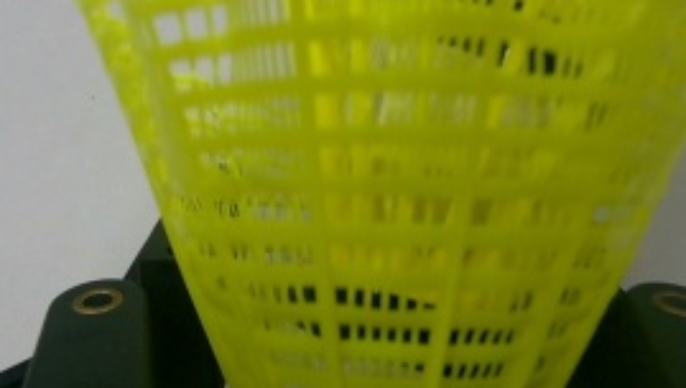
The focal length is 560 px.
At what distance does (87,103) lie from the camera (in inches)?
5.60

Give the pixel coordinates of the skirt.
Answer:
(414,210)

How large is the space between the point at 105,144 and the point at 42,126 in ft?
0.067

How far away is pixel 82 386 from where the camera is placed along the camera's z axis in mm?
60

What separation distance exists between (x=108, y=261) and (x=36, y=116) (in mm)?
51

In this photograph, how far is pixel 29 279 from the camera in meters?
0.117

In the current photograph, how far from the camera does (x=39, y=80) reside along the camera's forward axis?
0.487 ft

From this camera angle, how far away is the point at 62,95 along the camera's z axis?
5.69 inches

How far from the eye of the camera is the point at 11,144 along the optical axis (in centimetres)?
13.8

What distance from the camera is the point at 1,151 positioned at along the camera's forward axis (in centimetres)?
13.7

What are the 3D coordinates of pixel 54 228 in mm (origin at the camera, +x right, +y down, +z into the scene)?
(-66, 8, 123)

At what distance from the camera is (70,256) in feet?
0.391

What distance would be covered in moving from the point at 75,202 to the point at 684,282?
0.129 metres

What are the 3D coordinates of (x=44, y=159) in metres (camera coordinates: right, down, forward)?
(-0.074, -0.009, 0.134)
